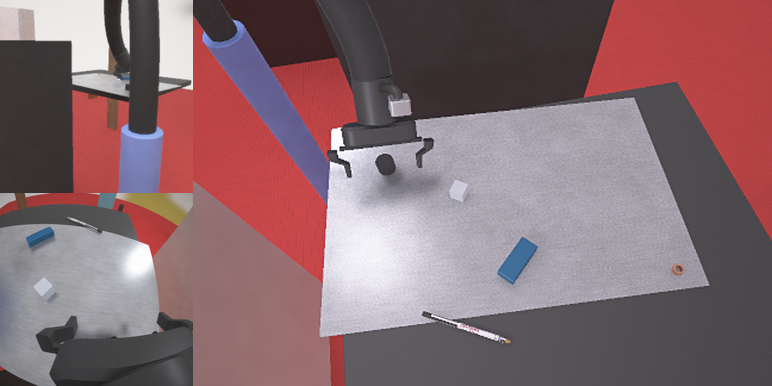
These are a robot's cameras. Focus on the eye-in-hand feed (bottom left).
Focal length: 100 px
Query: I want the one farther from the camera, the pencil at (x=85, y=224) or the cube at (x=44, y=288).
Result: the pencil
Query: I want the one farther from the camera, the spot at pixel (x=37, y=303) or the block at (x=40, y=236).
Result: the block at (x=40, y=236)
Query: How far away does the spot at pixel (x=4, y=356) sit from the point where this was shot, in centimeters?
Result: 10.1 cm
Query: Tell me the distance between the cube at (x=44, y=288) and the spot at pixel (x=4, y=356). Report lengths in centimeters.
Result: 15.9 cm
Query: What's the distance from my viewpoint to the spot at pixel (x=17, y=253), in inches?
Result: 7.4 in
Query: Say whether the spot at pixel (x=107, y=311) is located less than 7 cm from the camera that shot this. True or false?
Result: false
